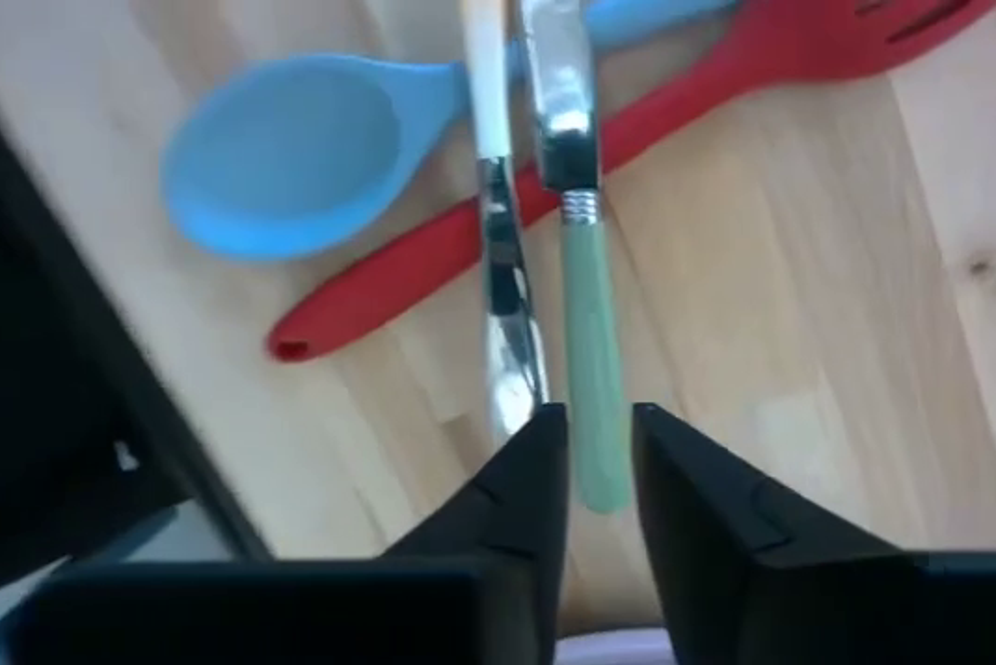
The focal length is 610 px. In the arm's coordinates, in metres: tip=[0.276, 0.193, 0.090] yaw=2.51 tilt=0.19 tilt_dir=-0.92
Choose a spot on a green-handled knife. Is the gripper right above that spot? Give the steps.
Green-handled knife: pixel (576, 282)
Going straight down, the gripper lands at: (638, 300)
Offset right in the picture: about -0.017 m
Offset up in the picture: about 0.010 m
Picture right, in the arm's axes = (cos(yaw), sin(yaw)) = (cos(2.51), sin(2.51)) = (-0.807, 0.590)
Picture up, in the arm's axes = (-sin(yaw), cos(yaw)) = (-0.590, -0.807)
Move = offset right * picture right + offset up * picture up = -0.017 * (-0.807, 0.590) + 0.010 * (-0.590, -0.807) = (0.008, -0.018) m
New position = tip + move = (0.276, 0.193) + (0.008, -0.018) = (0.284, 0.175) m
Length of the move = sqrt(0.008^2 + (-0.018)^2) = 0.01970 m
Lined up (within 0.02 m)? 0.01970 < 0.02, so yes
